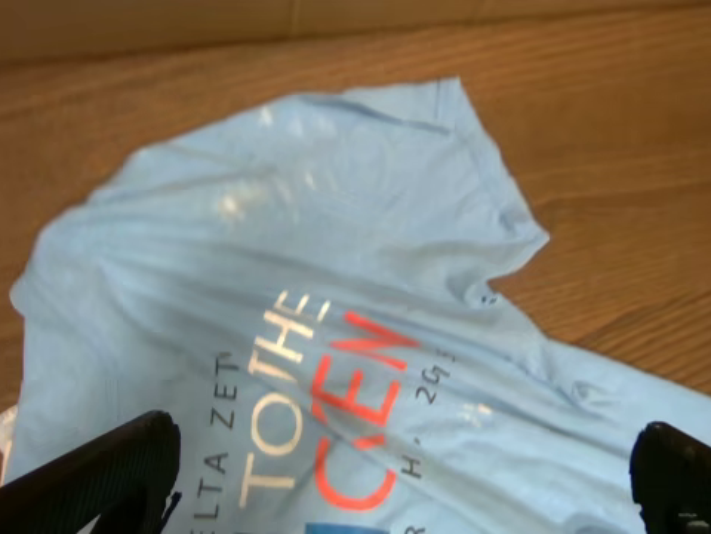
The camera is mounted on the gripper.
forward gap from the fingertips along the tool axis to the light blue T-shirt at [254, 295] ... 20.3 cm.
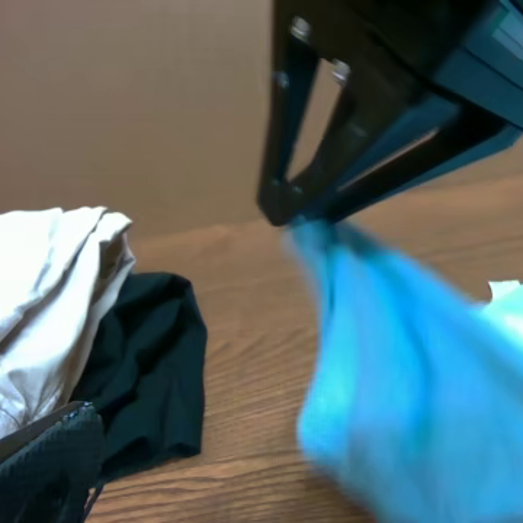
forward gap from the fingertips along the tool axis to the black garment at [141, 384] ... 19.0 cm.
